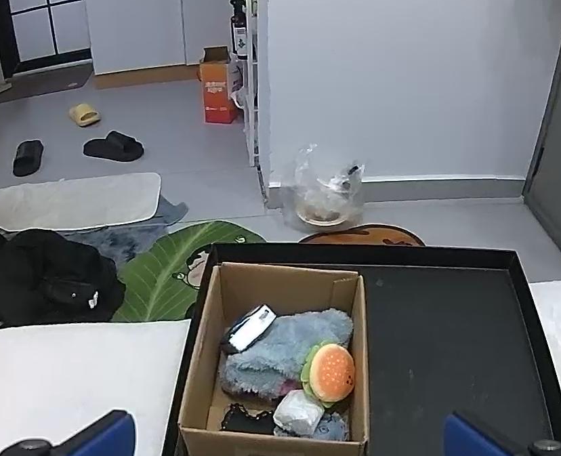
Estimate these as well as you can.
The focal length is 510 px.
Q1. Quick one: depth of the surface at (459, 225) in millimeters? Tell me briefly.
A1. Maybe 1549 millimeters.

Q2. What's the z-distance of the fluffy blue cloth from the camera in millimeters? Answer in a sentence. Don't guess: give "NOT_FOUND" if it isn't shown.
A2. That's 472 millimeters.

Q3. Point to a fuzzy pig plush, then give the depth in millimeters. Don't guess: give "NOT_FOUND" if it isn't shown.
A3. NOT_FOUND

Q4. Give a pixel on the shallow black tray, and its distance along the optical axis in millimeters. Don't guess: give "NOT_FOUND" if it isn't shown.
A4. (441, 359), 542 millimeters

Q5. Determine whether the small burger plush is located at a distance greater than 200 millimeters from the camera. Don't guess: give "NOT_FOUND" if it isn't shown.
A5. yes

